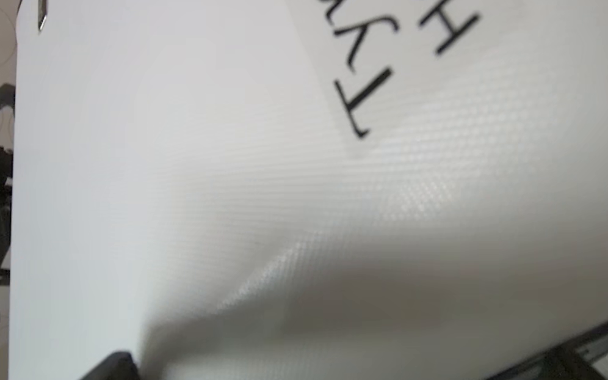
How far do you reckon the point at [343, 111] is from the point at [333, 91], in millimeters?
4 millimeters
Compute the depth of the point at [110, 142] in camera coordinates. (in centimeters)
12.4 centimeters
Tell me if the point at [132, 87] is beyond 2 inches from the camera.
yes
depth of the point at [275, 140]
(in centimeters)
7.4 centimeters
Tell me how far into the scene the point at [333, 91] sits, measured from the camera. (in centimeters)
6.5 centimeters
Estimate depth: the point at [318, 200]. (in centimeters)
7.0 centimeters
